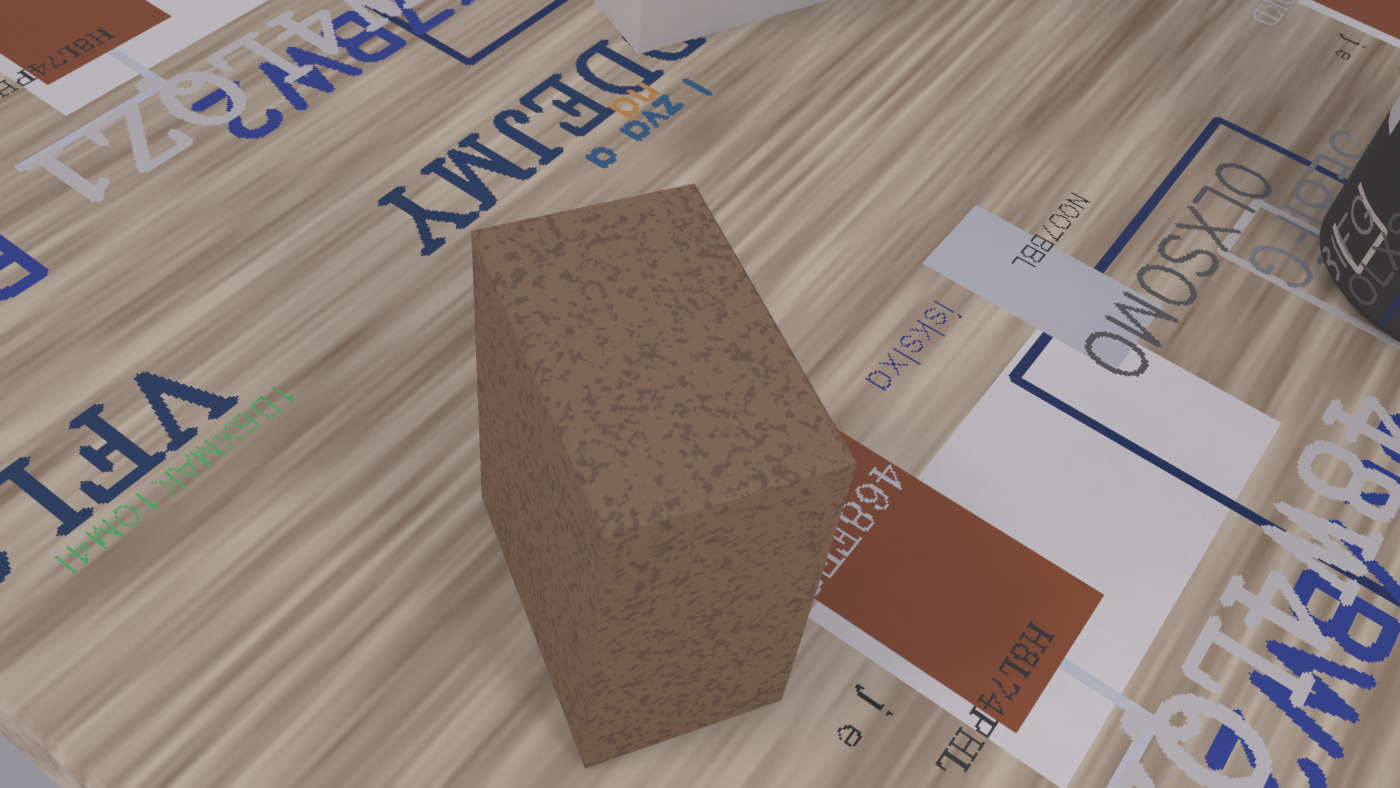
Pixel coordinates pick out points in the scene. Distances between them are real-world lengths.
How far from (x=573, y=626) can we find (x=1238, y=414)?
7.27 inches

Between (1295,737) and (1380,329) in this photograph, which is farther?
(1380,329)

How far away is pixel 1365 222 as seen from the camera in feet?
1.15

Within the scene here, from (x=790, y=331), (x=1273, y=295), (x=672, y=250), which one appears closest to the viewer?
(x=672, y=250)

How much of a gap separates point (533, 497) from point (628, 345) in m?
0.04

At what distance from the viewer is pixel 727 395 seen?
218 millimetres

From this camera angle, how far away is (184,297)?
327mm

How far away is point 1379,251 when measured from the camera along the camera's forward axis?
13.65 inches

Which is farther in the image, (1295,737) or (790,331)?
(790,331)

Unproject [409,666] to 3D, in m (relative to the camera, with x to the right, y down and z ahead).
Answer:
(-0.057, 0.054, 0.273)

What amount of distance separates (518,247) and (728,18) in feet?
0.65

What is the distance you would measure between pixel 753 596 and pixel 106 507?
14.4cm

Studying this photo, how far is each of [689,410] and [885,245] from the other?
159 mm

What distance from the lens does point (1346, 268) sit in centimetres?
35.8

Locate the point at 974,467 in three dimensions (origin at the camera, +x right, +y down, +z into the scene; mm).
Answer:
(63, 17, 318)

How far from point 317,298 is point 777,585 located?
152 millimetres

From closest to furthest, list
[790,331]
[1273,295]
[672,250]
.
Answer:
1. [672,250]
2. [790,331]
3. [1273,295]

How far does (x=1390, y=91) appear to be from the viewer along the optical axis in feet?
1.40

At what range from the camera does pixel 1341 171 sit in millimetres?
399

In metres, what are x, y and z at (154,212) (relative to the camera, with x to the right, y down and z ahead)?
(-0.135, -0.045, 0.343)

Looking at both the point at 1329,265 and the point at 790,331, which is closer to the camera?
the point at 790,331

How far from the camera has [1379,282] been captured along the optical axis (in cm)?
34.9

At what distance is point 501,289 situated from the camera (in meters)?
0.23
